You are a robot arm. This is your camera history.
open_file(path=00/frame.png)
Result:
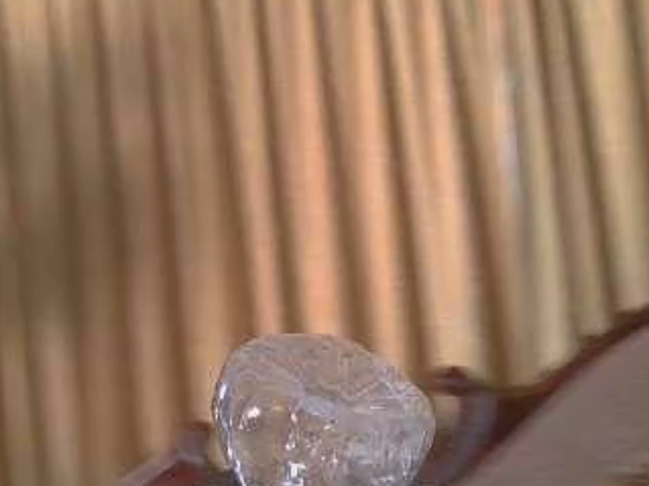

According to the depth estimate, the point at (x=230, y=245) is 2.1 m from the camera.
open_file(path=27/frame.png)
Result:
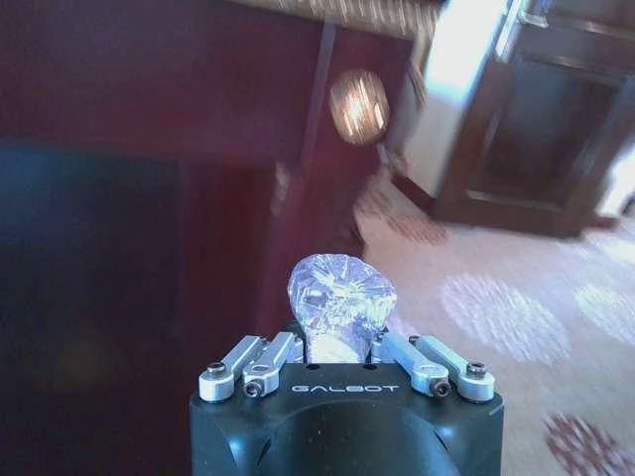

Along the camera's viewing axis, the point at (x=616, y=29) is 1.5 m out.
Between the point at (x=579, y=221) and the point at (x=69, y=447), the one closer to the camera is the point at (x=69, y=447).
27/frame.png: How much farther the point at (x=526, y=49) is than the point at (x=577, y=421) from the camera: 0.6 m.
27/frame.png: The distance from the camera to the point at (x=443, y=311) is 1.3 m.
